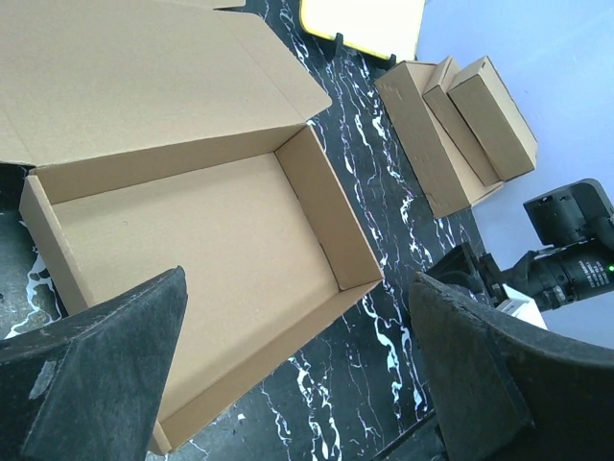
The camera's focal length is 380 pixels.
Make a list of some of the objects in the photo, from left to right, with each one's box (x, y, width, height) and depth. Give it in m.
brown cardboard box: [0, 0, 382, 452]; 0.278 m
white yellow board: [300, 0, 125, 61]; 0.610 m
brown cardboard box: [376, 61, 126, 157]; 0.605 m
brown cardboard box: [423, 57, 78, 129]; 0.592 m
brown cardboard box: [448, 57, 89, 124]; 0.563 m

